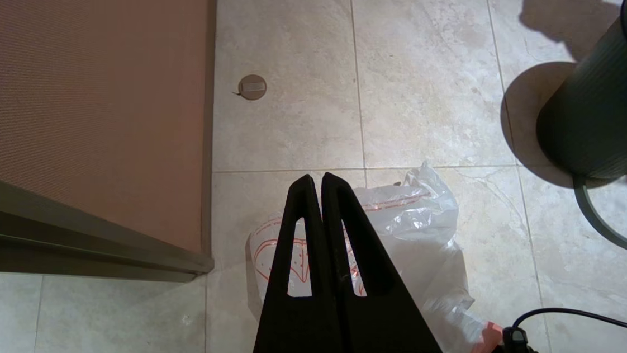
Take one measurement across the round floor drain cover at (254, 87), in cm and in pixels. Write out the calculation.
Physical size: about 5.6 cm
Edges: (238, 87), (266, 87)
Apparent size = 266 - 238 = 28 px
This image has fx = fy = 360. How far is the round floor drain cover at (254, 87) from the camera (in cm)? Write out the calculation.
Distance = focal length * physical size / apparent size = 360 * 5.6 / 28 = 72.0 cm
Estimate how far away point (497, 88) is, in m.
0.739
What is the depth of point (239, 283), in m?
0.645
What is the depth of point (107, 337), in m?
0.618
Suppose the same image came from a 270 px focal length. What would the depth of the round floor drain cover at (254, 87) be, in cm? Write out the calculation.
Distance = focal length * physical size / apparent size = 270 * 5.6 / 28 = 54.0 cm
